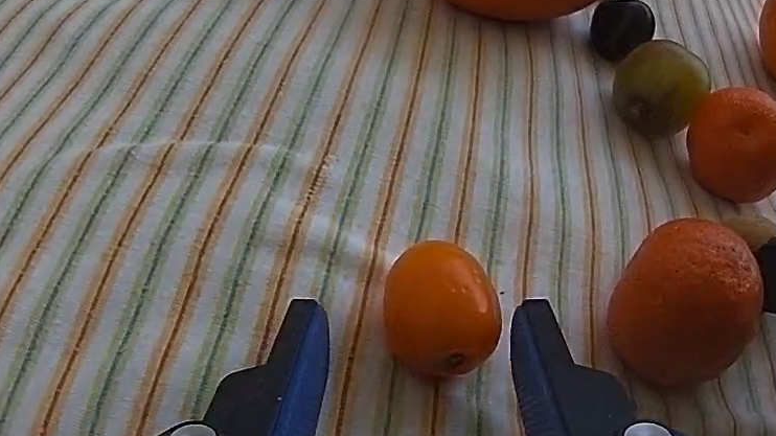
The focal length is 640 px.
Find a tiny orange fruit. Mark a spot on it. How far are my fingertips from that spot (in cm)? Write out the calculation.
Where the fingertips would meet: pixel (419, 320), depth: about 13.1 cm
Tiny orange fruit: pixel (441, 308), depth: about 11.9 cm
Ahead = object depth - fingertip depth = 11.9 - 13.1 = -1.2 cm
Right of the fingertips: about 0.4 cm
Down from the fingertips: about -0.5 cm
Total distance = sqrt(ahead^2 + right^2 + down^2) = sqrt((-1.2)^2 + 0.4^2 + (-0.5)^2) = 1.4 cm
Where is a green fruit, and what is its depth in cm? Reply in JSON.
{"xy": [662, 77], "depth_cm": 20.0}
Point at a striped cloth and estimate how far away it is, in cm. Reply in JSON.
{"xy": [75, 209], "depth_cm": 13.2}
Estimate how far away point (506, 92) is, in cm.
20.2
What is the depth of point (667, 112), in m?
0.201
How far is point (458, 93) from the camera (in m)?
0.194
